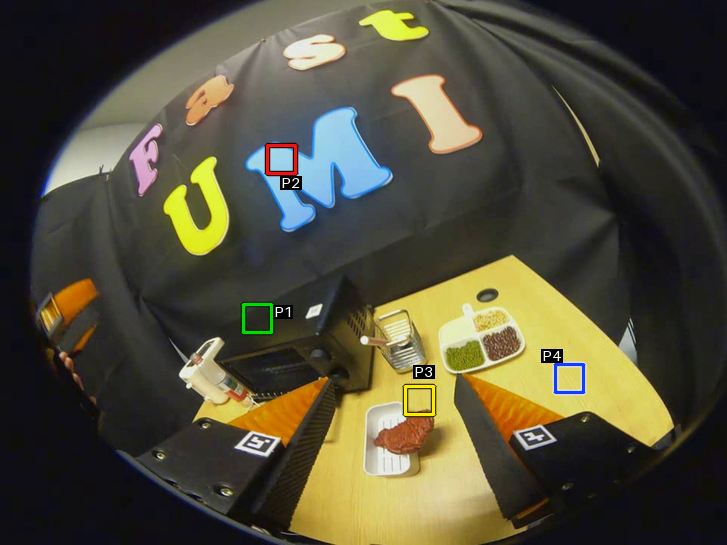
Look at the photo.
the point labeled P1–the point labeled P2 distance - 50.6 cm.
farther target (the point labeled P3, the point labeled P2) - The point labeled P2.
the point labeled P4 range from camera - 23.4 cm.
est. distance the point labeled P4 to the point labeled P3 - 26.1 cm.
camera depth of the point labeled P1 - 60.2 cm.
